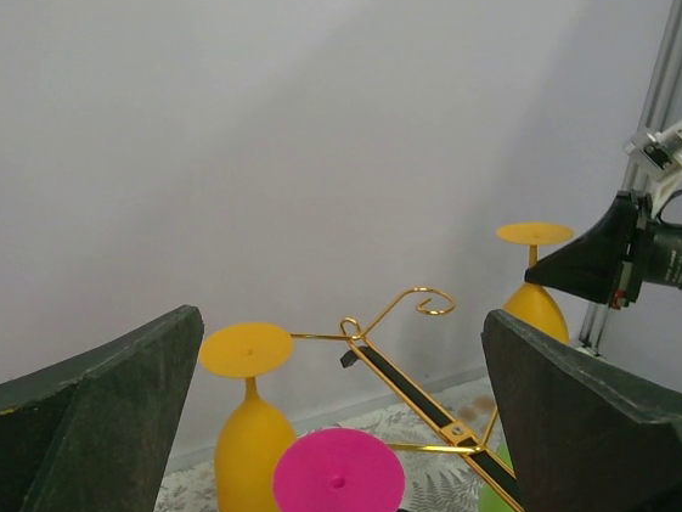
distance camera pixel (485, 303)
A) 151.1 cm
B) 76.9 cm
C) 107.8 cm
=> B) 76.9 cm
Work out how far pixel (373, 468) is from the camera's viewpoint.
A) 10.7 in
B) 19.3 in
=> A) 10.7 in
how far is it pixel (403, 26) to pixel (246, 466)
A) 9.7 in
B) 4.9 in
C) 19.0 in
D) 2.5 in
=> C) 19.0 in
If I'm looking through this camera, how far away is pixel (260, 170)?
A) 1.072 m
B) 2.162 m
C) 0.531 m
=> C) 0.531 m
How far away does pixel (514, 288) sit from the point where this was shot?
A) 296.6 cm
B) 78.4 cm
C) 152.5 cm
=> B) 78.4 cm
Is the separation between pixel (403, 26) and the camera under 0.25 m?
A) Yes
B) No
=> B) No
